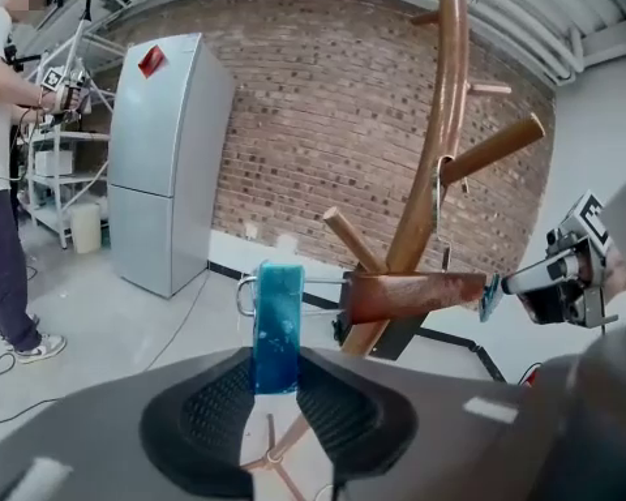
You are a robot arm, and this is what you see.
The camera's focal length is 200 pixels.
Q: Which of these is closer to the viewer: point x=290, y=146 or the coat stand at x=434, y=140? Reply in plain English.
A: Between point x=290, y=146 and the coat stand at x=434, y=140, the one closer to the camera is the coat stand at x=434, y=140.
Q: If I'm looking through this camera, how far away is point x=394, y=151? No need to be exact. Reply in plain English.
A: Measured from the camera, point x=394, y=151 is 125 centimetres away.
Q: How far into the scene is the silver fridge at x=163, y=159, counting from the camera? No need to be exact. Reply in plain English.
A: Seen from the camera, the silver fridge at x=163, y=159 lies at a depth of 73 centimetres.
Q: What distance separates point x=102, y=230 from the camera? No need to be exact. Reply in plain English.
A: From the viewpoint of this photo, point x=102, y=230 is 128 centimetres away.
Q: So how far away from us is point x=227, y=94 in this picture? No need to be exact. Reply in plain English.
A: Point x=227, y=94 has a depth from the camera of 100 centimetres.
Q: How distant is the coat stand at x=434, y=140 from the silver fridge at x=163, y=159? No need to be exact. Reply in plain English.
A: In the real scene, the silver fridge at x=163, y=159 and the coat stand at x=434, y=140 are separated by 106 centimetres, point to point.
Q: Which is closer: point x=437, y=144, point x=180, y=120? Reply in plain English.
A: Weighing point x=437, y=144 against point x=180, y=120 for camera distance, the nearer is point x=437, y=144.
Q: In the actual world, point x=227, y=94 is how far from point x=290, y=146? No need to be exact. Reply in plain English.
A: The segment joining point x=227, y=94 and point x=290, y=146 has a length of 55 centimetres.
